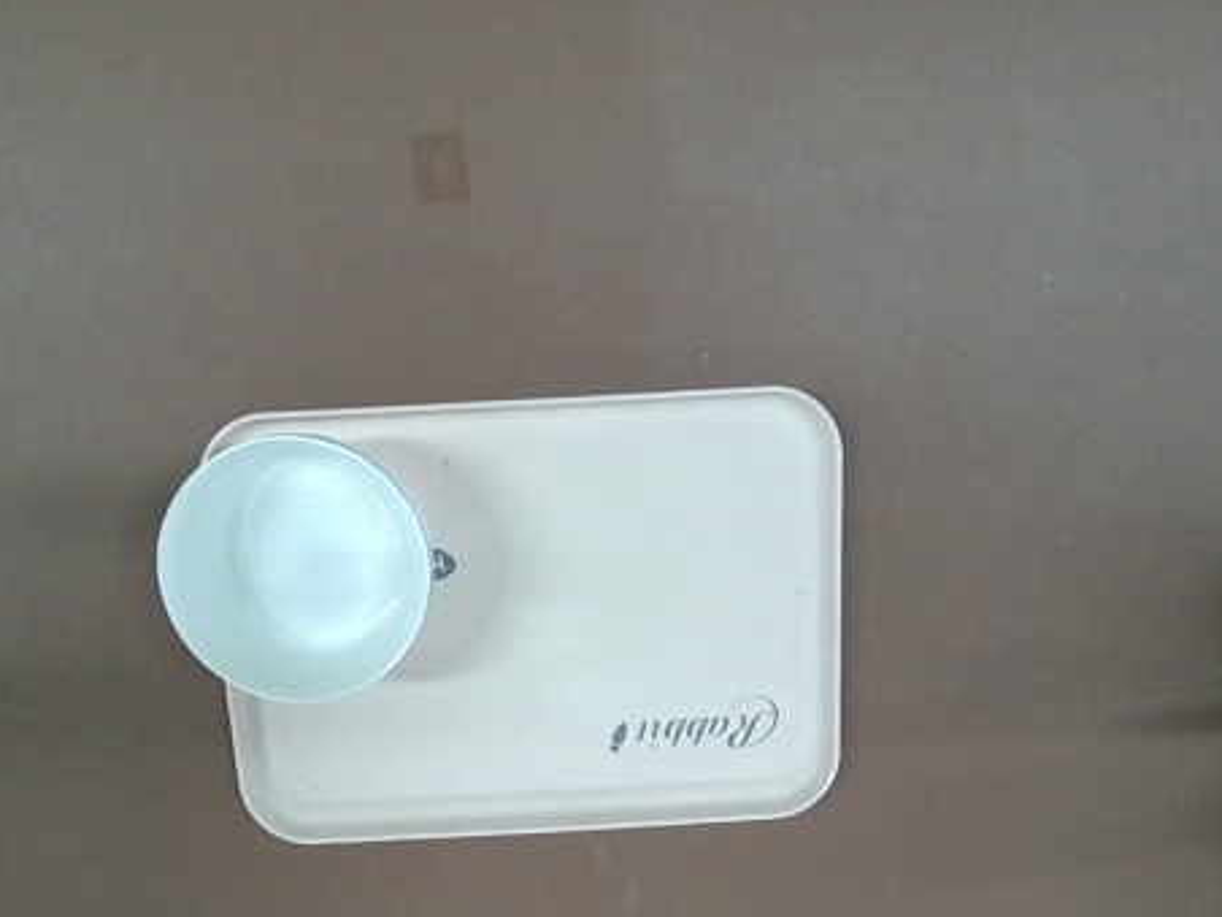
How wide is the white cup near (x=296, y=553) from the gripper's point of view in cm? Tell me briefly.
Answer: Looks like 11.7 cm.
